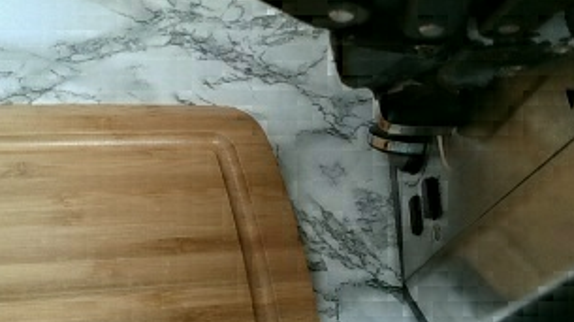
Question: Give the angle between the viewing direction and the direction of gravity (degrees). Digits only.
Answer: 30

